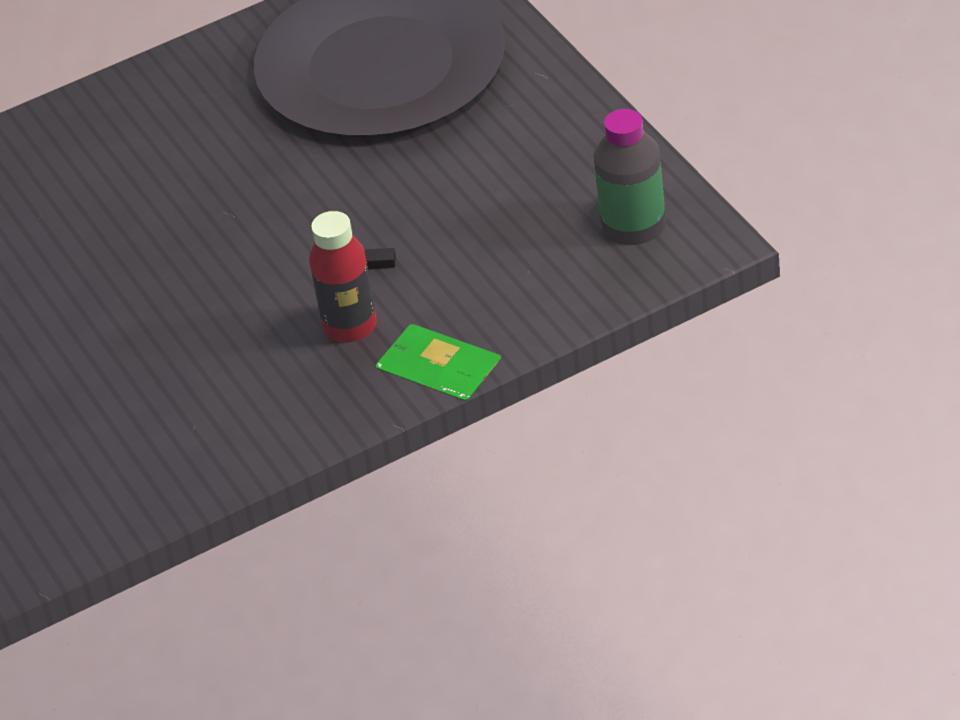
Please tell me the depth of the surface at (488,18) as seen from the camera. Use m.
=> about 2.80 m
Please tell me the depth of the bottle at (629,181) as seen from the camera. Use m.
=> about 2.54 m
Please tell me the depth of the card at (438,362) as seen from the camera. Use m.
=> about 2.52 m
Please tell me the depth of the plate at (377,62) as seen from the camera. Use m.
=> about 2.79 m
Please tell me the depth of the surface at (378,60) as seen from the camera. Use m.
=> about 2.79 m
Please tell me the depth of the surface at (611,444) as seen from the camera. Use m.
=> about 3.71 m
